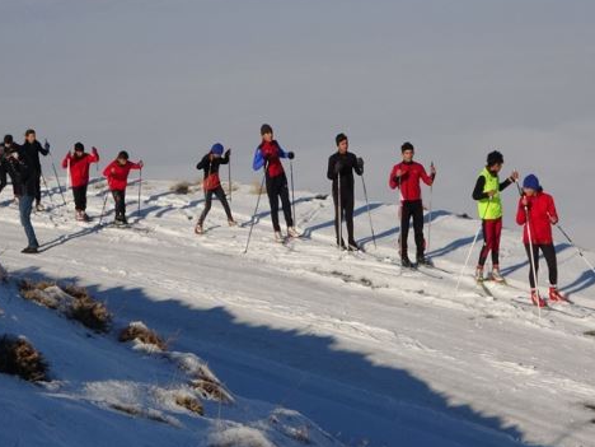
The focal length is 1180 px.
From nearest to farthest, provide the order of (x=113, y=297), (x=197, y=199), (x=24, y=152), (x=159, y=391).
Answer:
(x=159, y=391) → (x=113, y=297) → (x=24, y=152) → (x=197, y=199)

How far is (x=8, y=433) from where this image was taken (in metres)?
6.36

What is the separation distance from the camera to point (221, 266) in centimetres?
2058

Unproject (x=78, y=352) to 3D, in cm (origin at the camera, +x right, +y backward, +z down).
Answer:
(-173, -936, 101)

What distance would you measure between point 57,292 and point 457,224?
596 inches

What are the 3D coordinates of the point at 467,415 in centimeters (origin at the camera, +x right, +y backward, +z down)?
(185, -1279, 209)

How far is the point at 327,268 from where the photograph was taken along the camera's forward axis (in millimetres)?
20521

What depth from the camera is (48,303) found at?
38.3ft

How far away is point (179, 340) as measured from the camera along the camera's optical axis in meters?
15.2

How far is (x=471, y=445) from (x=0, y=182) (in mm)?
19758

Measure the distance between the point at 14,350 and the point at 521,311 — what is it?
11.0 metres

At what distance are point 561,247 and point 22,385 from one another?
17220 millimetres

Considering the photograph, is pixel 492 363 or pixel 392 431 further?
pixel 492 363

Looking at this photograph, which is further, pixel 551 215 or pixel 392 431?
pixel 551 215

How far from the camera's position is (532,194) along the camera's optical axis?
18.7 metres

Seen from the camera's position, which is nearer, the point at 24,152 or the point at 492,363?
the point at 492,363

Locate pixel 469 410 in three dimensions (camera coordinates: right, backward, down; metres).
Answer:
(1.89, -12.93, 2.05)

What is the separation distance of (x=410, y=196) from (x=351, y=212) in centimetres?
177

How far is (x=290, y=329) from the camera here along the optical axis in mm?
16247

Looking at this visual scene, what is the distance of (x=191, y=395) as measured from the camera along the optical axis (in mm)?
9025

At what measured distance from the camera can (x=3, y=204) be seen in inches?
1097

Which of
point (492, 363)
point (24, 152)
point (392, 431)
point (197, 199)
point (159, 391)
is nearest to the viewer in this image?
point (159, 391)

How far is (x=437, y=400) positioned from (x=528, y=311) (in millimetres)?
4959
